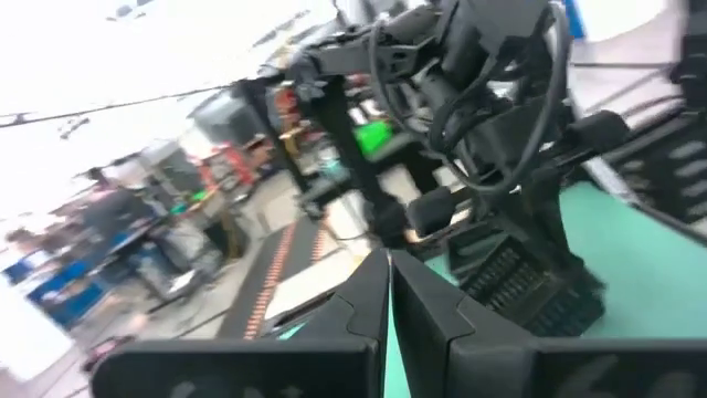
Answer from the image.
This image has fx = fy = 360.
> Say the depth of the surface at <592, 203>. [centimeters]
60.1 centimeters
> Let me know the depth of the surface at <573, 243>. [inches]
21.8 inches
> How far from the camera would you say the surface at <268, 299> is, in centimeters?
298.2 centimeters
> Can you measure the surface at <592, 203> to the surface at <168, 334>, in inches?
154.5 inches
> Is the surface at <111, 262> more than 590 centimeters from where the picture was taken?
no
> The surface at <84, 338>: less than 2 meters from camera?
no
